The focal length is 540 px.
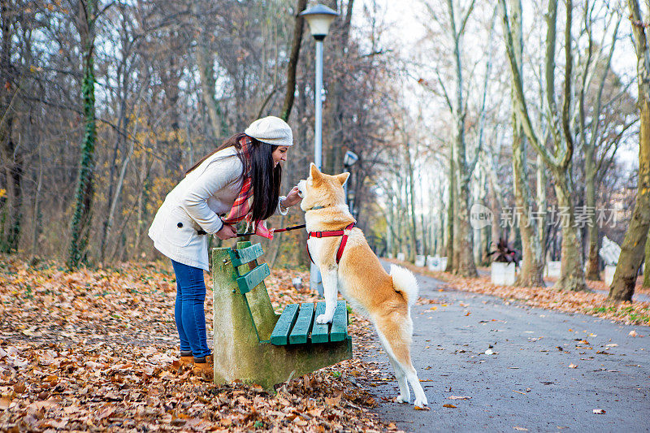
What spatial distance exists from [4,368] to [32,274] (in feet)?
22.3

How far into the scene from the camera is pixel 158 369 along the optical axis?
14.0 feet

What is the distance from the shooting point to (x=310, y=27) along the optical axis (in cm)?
1178

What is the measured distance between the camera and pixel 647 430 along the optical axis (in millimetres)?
3492

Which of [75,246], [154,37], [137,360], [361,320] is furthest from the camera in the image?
[154,37]

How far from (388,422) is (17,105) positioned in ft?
33.1

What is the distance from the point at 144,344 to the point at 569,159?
12060 millimetres

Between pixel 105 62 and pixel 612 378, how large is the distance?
13524mm

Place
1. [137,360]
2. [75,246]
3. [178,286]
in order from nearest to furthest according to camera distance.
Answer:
[178,286] → [137,360] → [75,246]

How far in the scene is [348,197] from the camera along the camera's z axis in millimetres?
22203

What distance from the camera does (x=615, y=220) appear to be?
35.6 m

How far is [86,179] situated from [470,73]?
1749 centimetres

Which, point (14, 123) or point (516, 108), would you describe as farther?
point (516, 108)

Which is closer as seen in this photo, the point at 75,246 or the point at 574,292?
the point at 75,246

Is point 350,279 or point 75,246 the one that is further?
point 75,246

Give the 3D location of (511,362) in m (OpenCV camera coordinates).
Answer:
(1.91, 1.50, 5.57)

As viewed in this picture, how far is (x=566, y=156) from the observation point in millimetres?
14023

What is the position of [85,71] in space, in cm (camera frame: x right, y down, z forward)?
(-510, -310, 1159)

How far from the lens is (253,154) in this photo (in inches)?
153

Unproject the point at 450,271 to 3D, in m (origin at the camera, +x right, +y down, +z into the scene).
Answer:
(5.66, 2.49, 24.53)

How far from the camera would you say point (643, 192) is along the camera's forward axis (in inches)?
400

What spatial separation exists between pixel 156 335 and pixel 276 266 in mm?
11257

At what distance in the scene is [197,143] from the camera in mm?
19125
